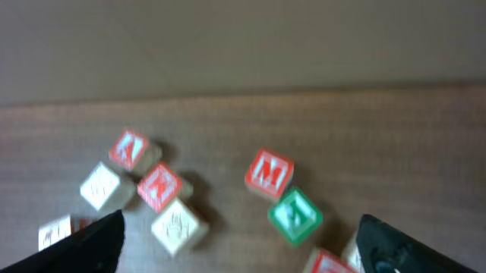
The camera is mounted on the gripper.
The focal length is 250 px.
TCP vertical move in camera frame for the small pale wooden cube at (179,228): Down
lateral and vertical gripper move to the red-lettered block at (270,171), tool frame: 2 cm right and 4 cm down
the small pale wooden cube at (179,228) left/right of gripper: Left
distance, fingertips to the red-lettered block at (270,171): 10 cm
